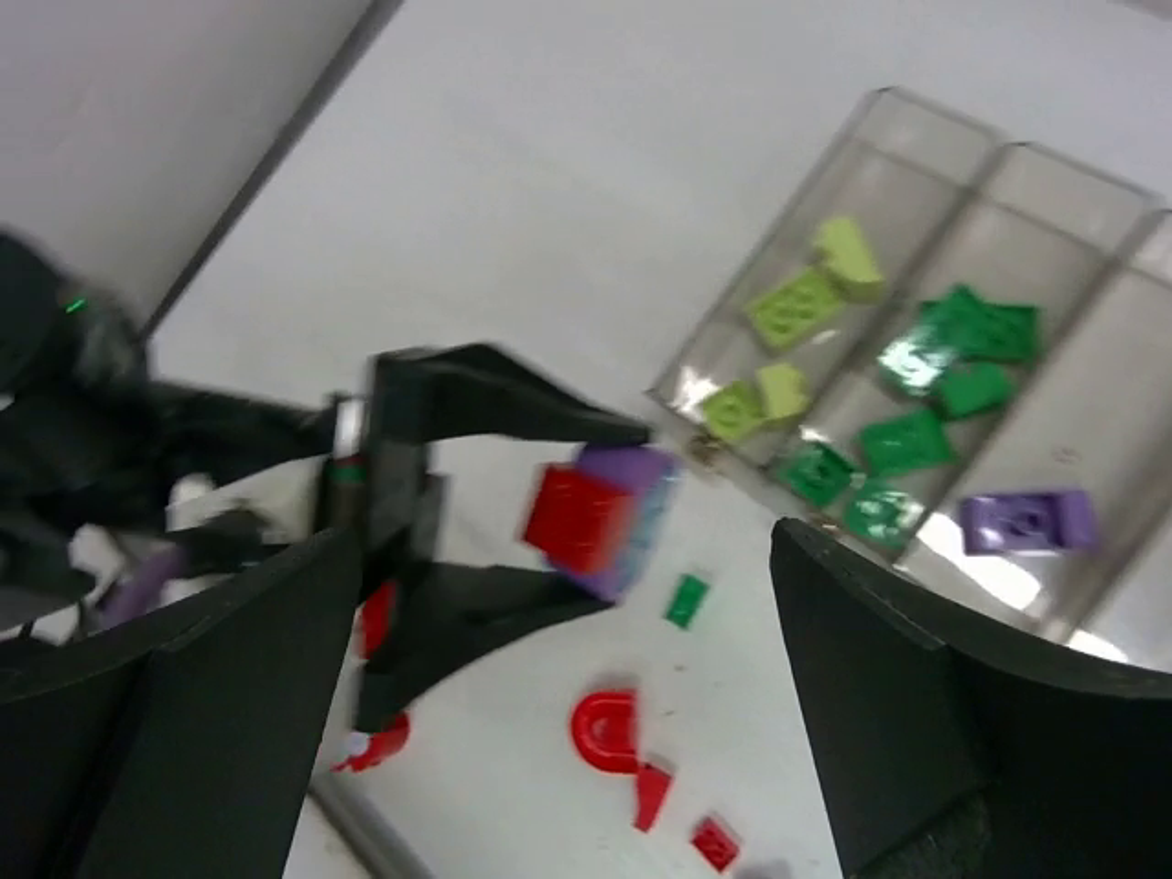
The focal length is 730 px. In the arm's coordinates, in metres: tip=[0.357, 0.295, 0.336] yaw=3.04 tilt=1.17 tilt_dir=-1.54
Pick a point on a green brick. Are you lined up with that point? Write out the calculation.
Green brick: at (735, 412)
Spot straight below the gripper: (737, 612)
Error right in the image ≈ 0.009 m
Error up in the image ≈ 0.117 m
Image right, in the arm's axes = (cos(yaw), sin(yaw)) = (cos(3.04), sin(3.04)) = (-0.995, 0.101)
Image up, in the arm's axes = (-sin(yaw), cos(yaw)) = (-0.101, -0.995)
Move = error right × image right + error up × image up = 0.009 × (-0.995, 0.101) + 0.117 × (-0.101, -0.995) = (-0.021, -0.116) m
Target = tip + move = (0.357, 0.295) + (-0.021, -0.116) = (0.336, 0.179) m
Length of the move = √((-0.021)² + (-0.116)²) = 0.118 m
Lined up (within 0.02 m)? 0.118 ≥ 0.02, so no
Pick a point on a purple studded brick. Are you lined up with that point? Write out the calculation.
Purple studded brick: at (1031, 520)
Spot straight below the gripper: (737, 612)
Error right in the image ≈ 0.159 m
Error up in the image ≈ 0.041 m
Image right, in the arm's axes = (cos(yaw), sin(yaw)) = (cos(3.04), sin(3.04)) = (-0.995, 0.101)
Image up, in the arm's axes = (-sin(yaw), cos(yaw)) = (-0.101, -0.995)
Move = error right × image right + error up × image up = 0.159 × (-0.995, 0.101) + 0.041 × (-0.101, -0.995) = (-0.162, -0.025) m
Target = tip + move = (0.357, 0.295) + (-0.162, -0.025) = (0.195, 0.270) m
Length of the move = √((-0.162)² + (-0.025)²) = 0.164 m
Lined up (within 0.02 m)? 0.164 ≥ 0.02, so no
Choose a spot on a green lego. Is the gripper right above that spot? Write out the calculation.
Green lego: at (905, 444)
Spot straight below the gripper: (737, 612)
Error right in the image ≈ 0.102 m
Error up in the image ≈ 0.088 m
Image right, in the arm's axes = (cos(yaw), sin(yaw)) = (cos(3.04), sin(3.04)) = (-0.995, 0.101)
Image up, in the arm's axes = (-sin(yaw), cos(yaw)) = (-0.101, -0.995)
Move = error right × image right + error up × image up = 0.102 × (-0.995, 0.101) + 0.088 × (-0.101, -0.995) = (-0.110, -0.077) m
Target = tip + move = (0.357, 0.295) + (-0.110, -0.077) = (0.247, 0.218) m
Length of the move = √((-0.110)² + (-0.077)²) = 0.134 m
Lined up (within 0.02 m)? 0.134 ≥ 0.02, so no
